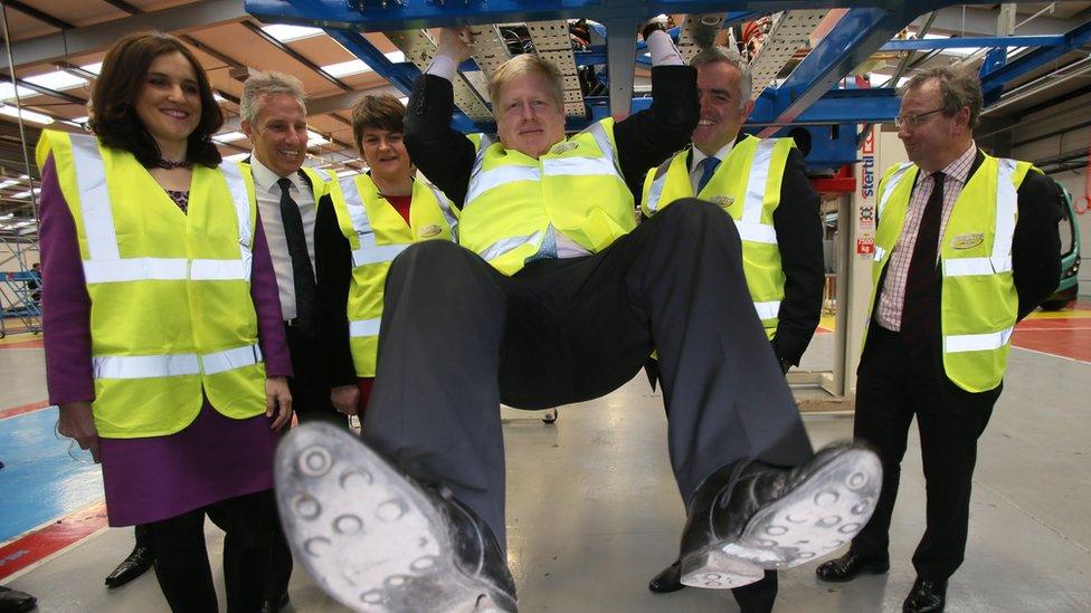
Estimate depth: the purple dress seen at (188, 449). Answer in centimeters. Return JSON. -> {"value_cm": 135.2}
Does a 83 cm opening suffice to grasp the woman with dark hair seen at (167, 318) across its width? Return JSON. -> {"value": true}
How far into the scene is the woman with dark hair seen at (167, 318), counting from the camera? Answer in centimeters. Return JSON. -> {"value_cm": 132.6}
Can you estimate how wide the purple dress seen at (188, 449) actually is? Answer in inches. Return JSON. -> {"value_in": 17.4}
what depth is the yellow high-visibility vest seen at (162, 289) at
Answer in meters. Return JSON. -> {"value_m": 1.321}
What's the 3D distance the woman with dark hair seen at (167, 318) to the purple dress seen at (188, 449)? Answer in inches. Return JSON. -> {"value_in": 10.8}
